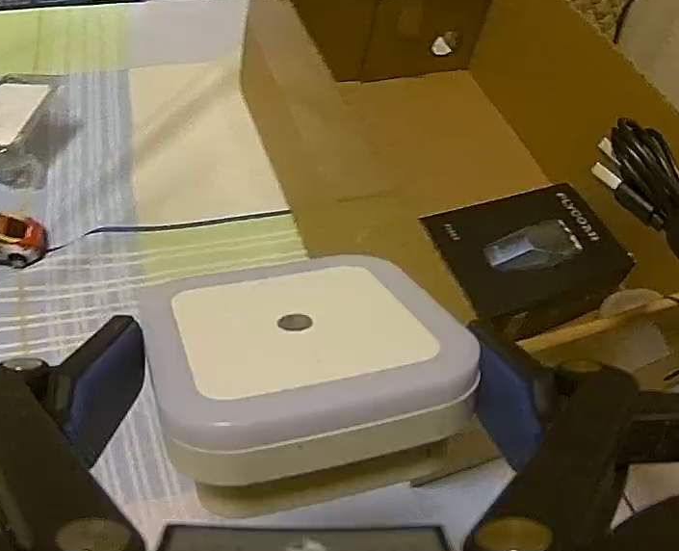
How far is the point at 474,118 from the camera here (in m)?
0.580

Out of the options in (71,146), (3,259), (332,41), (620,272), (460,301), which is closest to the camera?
(460,301)

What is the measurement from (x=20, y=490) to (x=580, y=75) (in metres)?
0.495

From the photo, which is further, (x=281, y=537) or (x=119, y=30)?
(x=119, y=30)

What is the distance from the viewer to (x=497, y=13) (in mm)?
556

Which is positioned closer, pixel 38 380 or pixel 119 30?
pixel 38 380

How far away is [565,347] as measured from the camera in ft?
0.947

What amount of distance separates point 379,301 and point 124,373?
5.1cm

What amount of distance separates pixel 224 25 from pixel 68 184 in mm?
232

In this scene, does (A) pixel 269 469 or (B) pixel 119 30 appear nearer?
(A) pixel 269 469

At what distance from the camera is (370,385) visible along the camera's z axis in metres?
0.122

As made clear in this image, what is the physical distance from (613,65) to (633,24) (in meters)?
0.654

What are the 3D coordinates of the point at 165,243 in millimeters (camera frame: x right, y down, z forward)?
(-110, -19, 445)

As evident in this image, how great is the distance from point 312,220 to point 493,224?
0.112 meters

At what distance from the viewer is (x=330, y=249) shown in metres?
0.417

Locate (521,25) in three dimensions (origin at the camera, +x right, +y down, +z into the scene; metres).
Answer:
(0.147, -0.194, 0.534)

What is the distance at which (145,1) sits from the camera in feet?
1.977

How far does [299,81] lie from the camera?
1.354ft

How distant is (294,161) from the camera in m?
0.450

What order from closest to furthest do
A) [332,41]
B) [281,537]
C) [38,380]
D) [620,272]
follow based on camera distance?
[281,537]
[38,380]
[620,272]
[332,41]

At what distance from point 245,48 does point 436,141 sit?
6.52 inches

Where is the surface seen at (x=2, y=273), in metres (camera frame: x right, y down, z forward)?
(-0.204, 0.004, 0.405)

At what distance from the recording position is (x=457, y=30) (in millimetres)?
575
